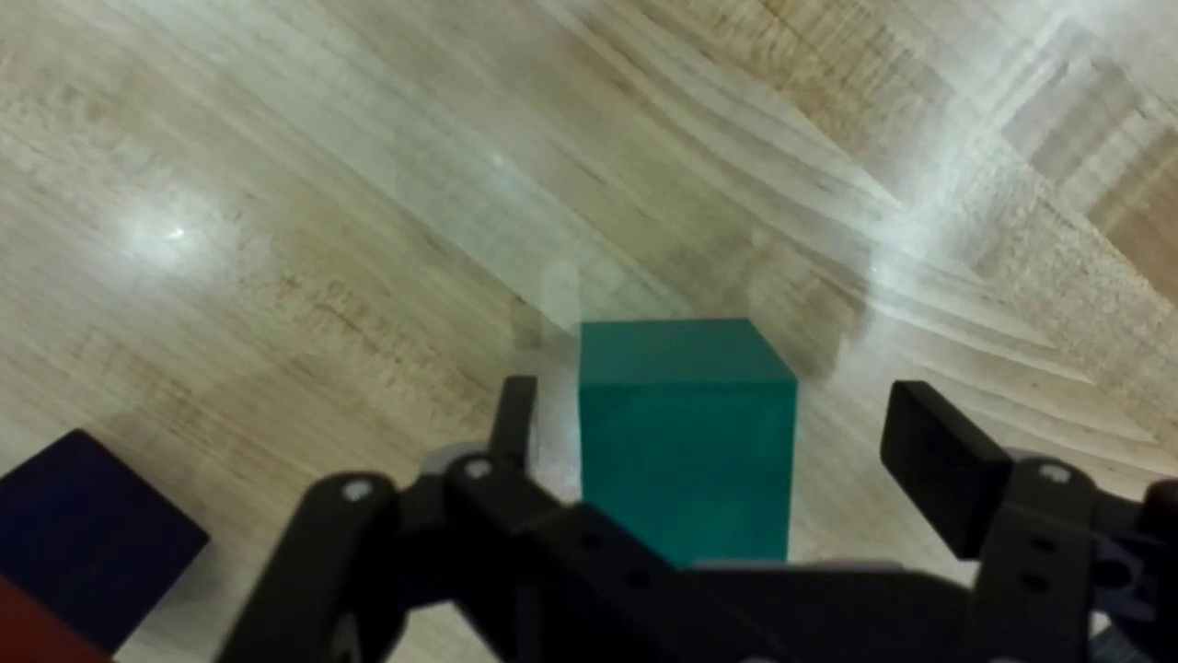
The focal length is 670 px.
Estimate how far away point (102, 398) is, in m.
0.188
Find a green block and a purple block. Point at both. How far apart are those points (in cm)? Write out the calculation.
Green block: pixel (688, 385), depth ~ 13.3 cm
Purple block: pixel (99, 541), depth ~ 17.4 cm
Offset across the image ~ 15.2 cm
Depth offset = 17.4 - 13.3 = 4.1 cm
Straight-line distance = sqrt(offset across the image**2 + depth offset**2) = sqrt(15.2**2 + 4.1**2) = 15.7 cm
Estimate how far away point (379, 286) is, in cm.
17.5
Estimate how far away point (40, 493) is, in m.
0.171
